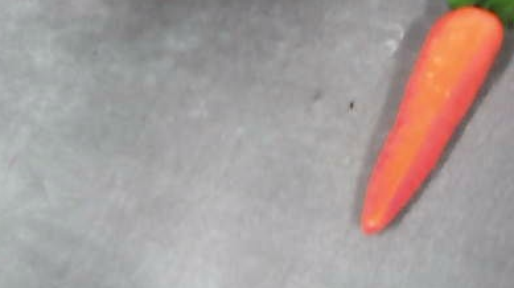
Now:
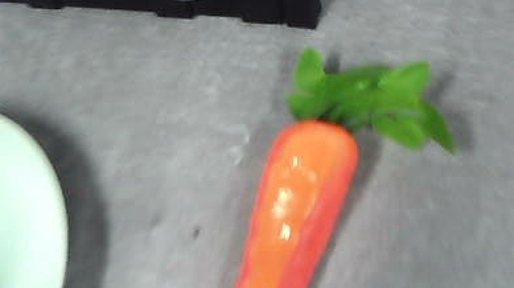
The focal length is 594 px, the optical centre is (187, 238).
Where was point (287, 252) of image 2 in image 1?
[437, 106]
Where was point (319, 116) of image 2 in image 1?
[474, 4]
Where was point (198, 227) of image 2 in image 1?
[353, 101]
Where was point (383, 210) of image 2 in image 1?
out of view
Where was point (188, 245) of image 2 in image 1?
[344, 114]
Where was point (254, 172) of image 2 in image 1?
[405, 60]
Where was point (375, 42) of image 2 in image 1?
out of view
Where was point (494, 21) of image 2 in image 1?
out of view
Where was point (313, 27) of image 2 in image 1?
out of view
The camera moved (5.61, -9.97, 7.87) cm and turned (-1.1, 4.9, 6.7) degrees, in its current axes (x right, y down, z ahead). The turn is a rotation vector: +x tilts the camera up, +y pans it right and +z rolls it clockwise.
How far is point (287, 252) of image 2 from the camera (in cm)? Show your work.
Match in image 1: (437, 106)
Lens distortion: small
With the camera's turn undone = (437, 106) rotated by (1.1, -4.9, -6.7) degrees = (363, 74)
Parallax in y = 74 − 252 = -178 px
Pixels from centre = 74 − 238 = -164 px
Depth = (focal length × move down − pixels from centre × move ahead) ÷ parallax = (594 × (-9.97) − (-164) × 7.87) ÷ (-178) = (-5922.18 − (-1290.68)) ÷ (-178) = -4631.5 ÷ (-178) = 26.0 cm
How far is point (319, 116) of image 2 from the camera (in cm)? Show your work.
Match in image 1: (474, 4)
Lens distortion: small
With the camera's turn undone = (474, 4) rotated by (1.1, -4.9, -6.7) degrees = (387, -29)
Parallax in y = -29 − 116 = -145 px
Pixels from centre = -29 − 238 = -267 px
Depth = (focal length × move down − pixels from centre × move ahead) ÷ parallax = (594 × (-9.97) − (-267) × 7.87) ÷ (-145) = (-5922.18 − (-2101.29)) ÷ (-145) = -3820.89 ÷ (-145) = 26.4 cm
